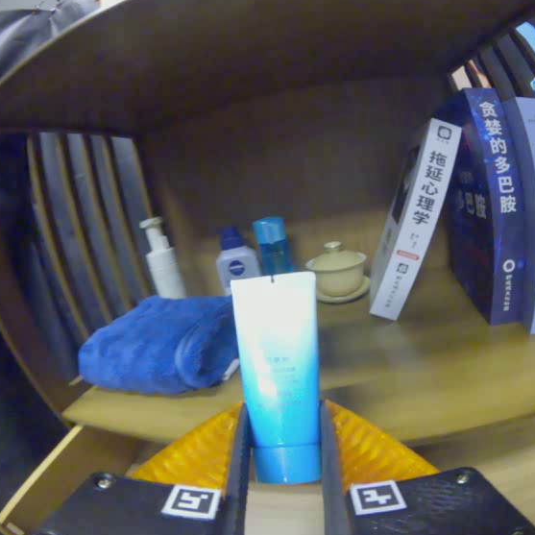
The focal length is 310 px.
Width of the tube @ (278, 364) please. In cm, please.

3.2

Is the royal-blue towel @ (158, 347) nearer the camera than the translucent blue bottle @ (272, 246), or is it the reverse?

royal-blue towel

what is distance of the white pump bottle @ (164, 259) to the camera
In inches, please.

16.9

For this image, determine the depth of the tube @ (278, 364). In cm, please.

12.1

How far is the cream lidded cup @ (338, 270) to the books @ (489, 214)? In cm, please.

20.0

